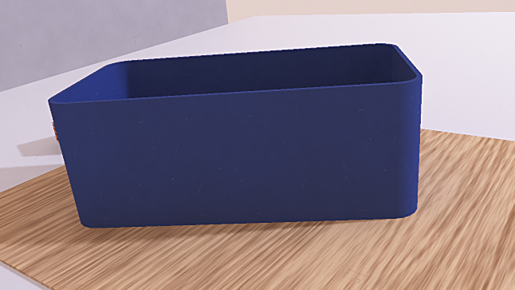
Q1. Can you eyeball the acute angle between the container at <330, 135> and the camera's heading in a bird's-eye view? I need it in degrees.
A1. 82°.

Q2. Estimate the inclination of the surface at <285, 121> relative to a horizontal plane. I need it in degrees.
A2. 90°.

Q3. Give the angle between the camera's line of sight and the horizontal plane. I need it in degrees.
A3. 21°.

